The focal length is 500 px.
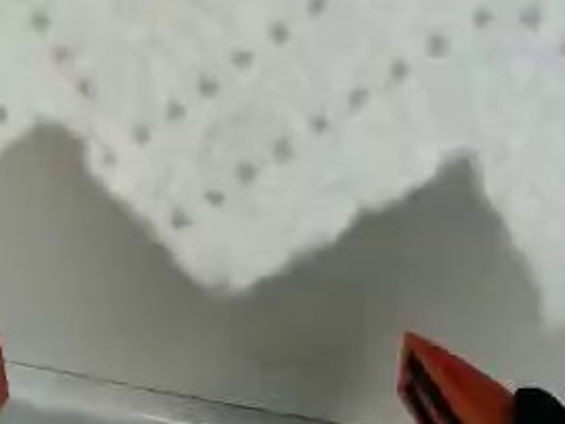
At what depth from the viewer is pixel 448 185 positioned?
0.846 feet

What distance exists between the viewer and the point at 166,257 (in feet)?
0.998

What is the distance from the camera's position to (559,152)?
0.244 meters

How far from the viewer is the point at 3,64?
9.31 inches

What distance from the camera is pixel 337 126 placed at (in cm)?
24.4

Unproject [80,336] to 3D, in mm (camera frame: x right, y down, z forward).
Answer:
(-154, 96, 362)

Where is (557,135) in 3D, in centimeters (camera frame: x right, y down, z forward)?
(11.6, -3.2, 23.9)

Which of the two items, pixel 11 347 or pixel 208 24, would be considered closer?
pixel 208 24

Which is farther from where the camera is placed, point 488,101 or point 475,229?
point 475,229

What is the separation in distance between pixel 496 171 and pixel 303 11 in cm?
11.5

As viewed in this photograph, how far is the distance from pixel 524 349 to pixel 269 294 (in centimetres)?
15.1

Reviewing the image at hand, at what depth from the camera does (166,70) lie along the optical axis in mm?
234

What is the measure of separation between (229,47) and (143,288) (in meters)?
0.173

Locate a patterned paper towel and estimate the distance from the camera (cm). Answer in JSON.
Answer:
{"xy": [200, 24], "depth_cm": 22.1}

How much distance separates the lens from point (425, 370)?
0.550 feet

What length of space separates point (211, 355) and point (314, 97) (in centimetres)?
20.9

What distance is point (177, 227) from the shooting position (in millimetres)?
289

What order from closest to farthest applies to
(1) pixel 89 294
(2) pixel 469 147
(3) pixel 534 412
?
(3) pixel 534 412 → (2) pixel 469 147 → (1) pixel 89 294
